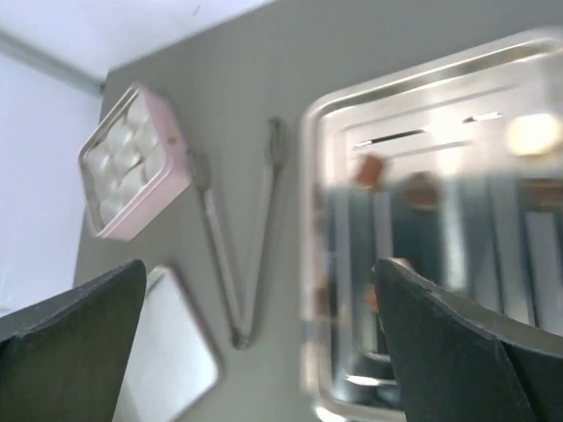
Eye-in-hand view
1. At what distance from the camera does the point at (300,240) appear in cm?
43.8 cm
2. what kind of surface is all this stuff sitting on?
a plain grey surface
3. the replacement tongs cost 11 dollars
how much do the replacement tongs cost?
they cost 11 dollars.
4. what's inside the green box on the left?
the box is pink, with rounded white things inside
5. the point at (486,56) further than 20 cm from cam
yes
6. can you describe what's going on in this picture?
a pair of dark gripper fingers hovers over a grey surface, with a shiny metal tray holding some small brown pieces on the right. on the left there are metal tongs, a pink box with rounded white things in it and a flat white item with rounded corners. the view is tilted and a bit blurry.
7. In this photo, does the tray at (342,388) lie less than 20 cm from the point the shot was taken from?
no
